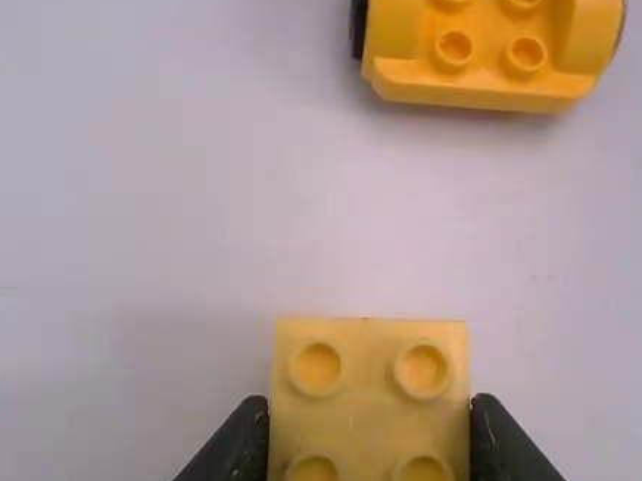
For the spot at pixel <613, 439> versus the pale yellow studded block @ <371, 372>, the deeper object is the spot at pixel <613, 439>.
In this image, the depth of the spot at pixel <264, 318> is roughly 13 centimetres.
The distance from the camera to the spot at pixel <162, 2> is 15 centimetres.
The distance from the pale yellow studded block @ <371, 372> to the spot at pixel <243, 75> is 9 centimetres.
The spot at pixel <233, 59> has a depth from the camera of 15 centimetres.
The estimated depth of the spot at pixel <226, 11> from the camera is 15 centimetres.
